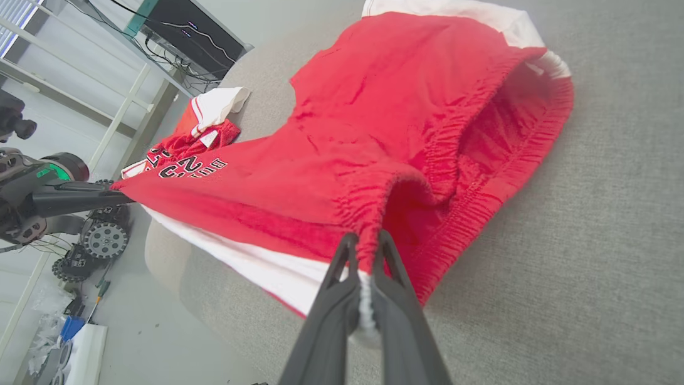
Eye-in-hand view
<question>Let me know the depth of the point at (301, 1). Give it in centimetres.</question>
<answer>Its depth is about 80 cm.</answer>
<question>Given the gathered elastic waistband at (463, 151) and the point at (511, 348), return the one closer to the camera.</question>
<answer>Pretty sure it's the point at (511, 348).</answer>
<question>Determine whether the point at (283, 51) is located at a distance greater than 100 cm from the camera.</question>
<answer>no</answer>
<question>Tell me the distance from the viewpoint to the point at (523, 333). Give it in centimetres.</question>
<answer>About 15 cm.</answer>
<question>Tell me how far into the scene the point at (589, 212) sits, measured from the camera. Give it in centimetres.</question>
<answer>Looks like 15 cm.</answer>
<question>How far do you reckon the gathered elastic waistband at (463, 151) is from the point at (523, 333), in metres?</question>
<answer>I get 0.10 m.</answer>
